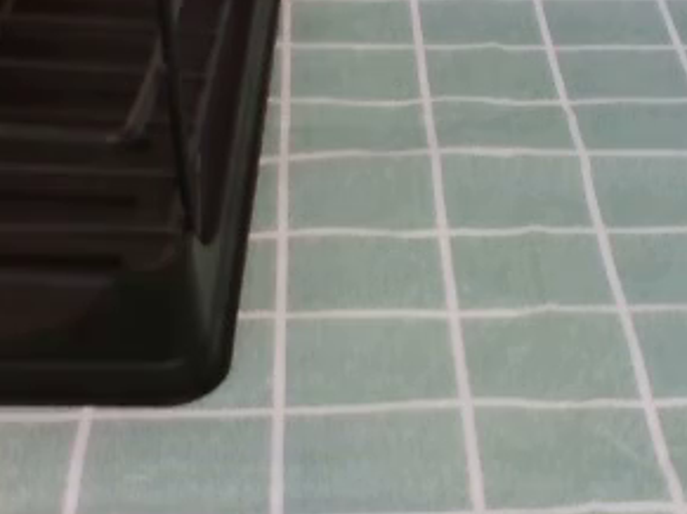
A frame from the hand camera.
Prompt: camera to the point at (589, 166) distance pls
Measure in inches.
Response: 16.8 inches.

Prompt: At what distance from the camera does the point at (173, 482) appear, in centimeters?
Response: 32.4 centimeters.

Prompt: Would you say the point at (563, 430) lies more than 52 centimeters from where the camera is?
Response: No.

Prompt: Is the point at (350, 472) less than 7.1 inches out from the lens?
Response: No.

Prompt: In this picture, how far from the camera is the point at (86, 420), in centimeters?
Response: 33.9 centimeters.

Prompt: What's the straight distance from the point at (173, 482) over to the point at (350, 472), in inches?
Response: 1.6 inches.

